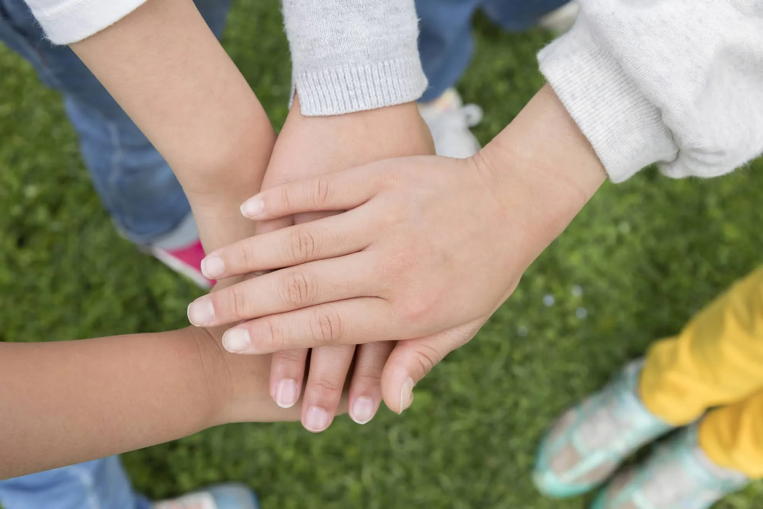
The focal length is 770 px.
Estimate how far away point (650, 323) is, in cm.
73.3
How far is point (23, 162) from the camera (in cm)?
74.0
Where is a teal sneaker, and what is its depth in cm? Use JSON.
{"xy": [595, 437], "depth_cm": 66.3}
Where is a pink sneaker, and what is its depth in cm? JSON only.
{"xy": [185, 262], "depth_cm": 69.7}
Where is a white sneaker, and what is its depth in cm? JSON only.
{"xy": [452, 124], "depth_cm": 71.4}
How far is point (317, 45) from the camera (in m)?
0.47
